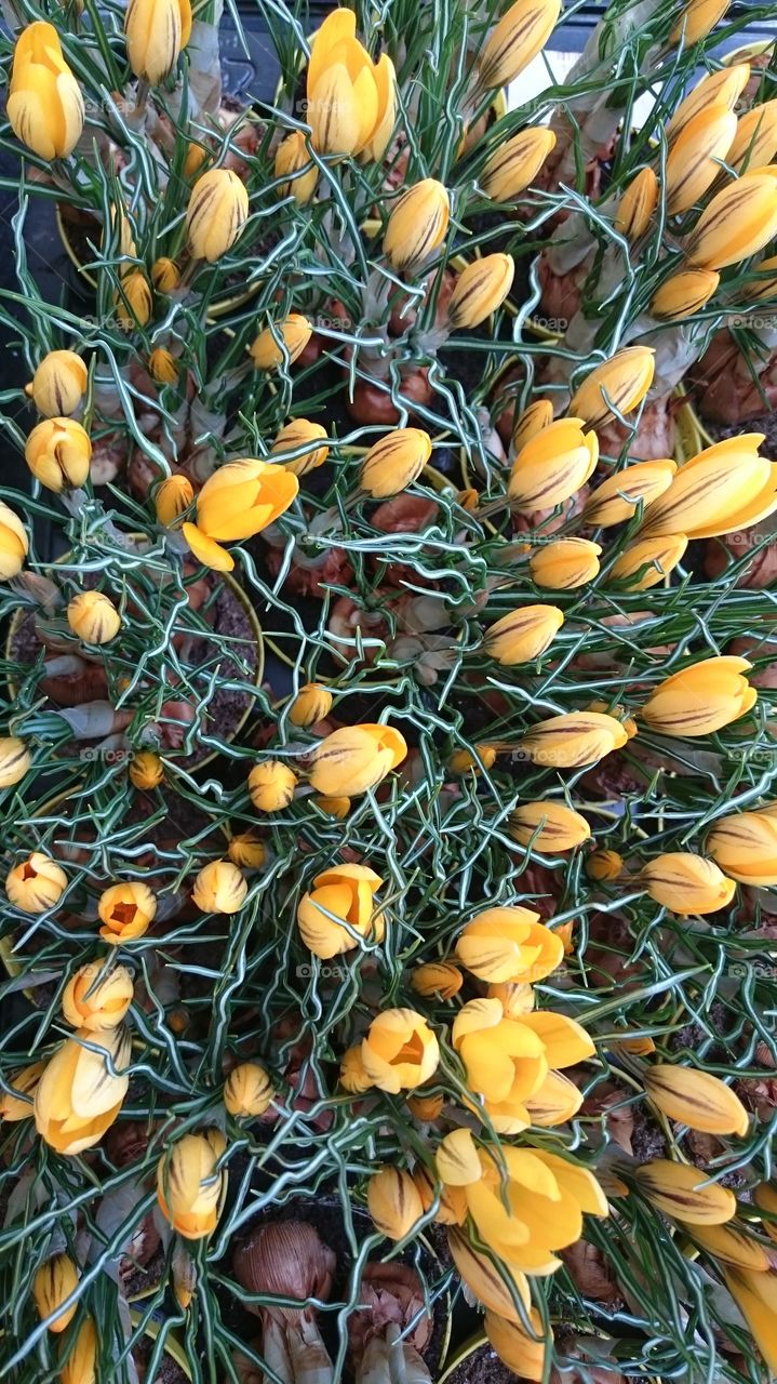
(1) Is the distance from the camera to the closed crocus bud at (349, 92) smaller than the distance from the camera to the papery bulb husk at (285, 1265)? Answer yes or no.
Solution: Yes.
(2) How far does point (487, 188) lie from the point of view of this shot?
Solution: It's about 29.9 cm away.
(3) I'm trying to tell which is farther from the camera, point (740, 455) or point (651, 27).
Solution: Point (651, 27) is the more distant one.
